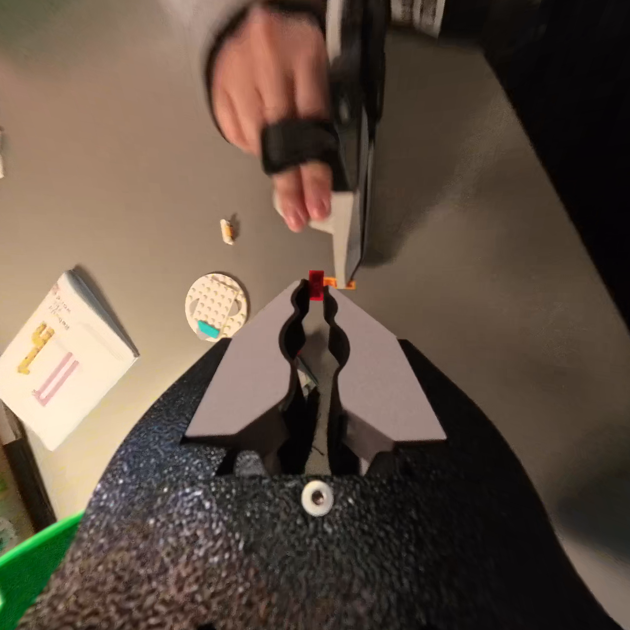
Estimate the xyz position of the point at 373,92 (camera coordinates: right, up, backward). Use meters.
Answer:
(0.033, 0.124, -0.147)

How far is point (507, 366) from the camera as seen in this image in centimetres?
19.5

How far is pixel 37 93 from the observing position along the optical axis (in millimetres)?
292

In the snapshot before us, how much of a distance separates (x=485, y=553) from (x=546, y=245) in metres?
0.22

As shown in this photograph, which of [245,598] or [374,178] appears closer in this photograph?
[245,598]

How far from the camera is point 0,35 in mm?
301

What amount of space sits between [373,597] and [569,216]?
10.27 inches

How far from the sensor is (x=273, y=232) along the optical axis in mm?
235

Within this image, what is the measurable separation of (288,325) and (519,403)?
7.67 inches

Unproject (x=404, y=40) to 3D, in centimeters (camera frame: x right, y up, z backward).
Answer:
(6.9, 21.1, -20.3)

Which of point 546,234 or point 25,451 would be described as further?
point 25,451

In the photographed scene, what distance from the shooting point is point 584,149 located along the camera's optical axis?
6.58 inches

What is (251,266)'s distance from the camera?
24.1 cm

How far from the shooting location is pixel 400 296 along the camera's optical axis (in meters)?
0.21

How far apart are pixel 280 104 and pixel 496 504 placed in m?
0.18

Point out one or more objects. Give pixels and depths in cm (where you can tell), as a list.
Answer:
- booklet (64, 358): 28.6 cm
- table (119, 170): 27.1 cm
- teal tile (208, 329): 24.3 cm
- red brick (316, 285)
- round white studded plate (217, 305): 24.2 cm

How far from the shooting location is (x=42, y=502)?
31.6 cm

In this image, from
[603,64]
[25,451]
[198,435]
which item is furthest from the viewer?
[25,451]
